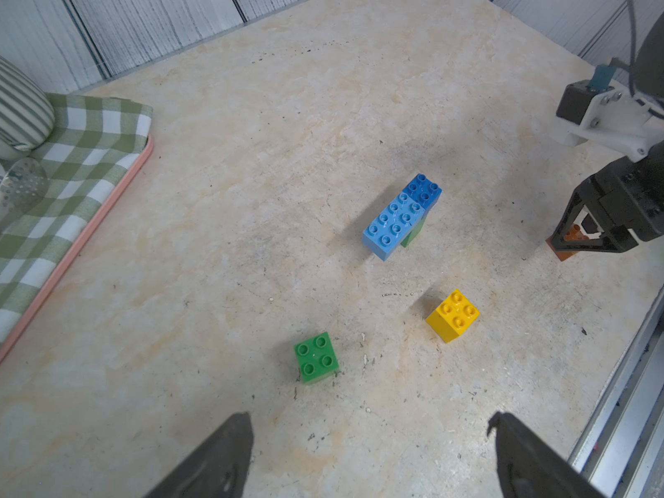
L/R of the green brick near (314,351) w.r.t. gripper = left
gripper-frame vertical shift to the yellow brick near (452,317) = down 7.2 cm
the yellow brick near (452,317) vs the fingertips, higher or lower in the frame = higher
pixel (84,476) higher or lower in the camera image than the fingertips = lower
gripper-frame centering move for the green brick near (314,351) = left 4.3 cm / down 8.3 cm
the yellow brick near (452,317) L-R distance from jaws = right 8.3 cm
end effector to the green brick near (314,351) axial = 11.9 cm
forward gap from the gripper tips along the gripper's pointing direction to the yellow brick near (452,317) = 15.0 cm
